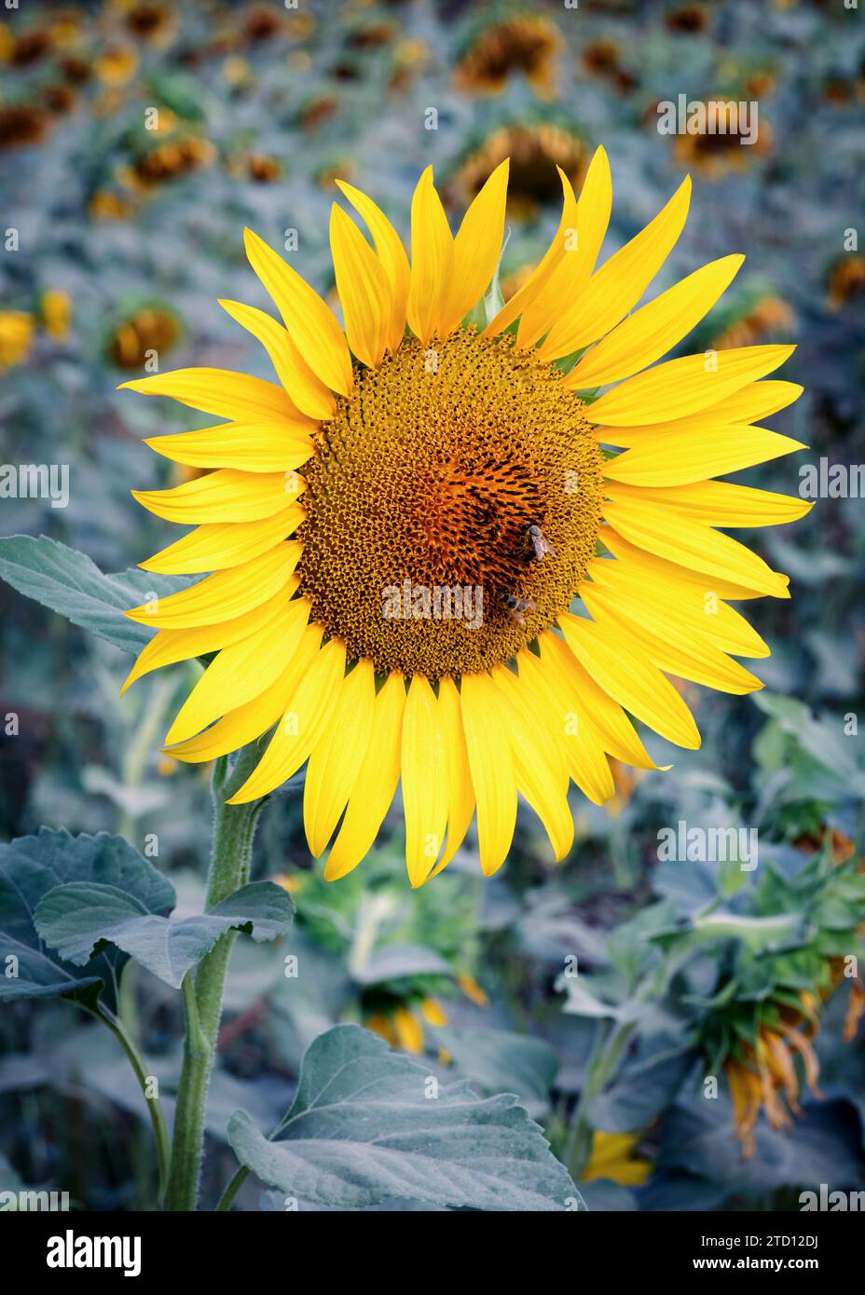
the sunflower center disc @ x=448, y=507 camera range: 60 cm
the yellow petal @ x=684, y=385 depth (from camera): 60 cm
sensor-to-spot at pixel x=376, y=328 distance: 57 cm
Euclidean distance the sunflower center disc @ x=448, y=507 to the green stem @ x=209, y=982: 18 cm
depth at the large green leaf @ x=399, y=1138: 59 cm
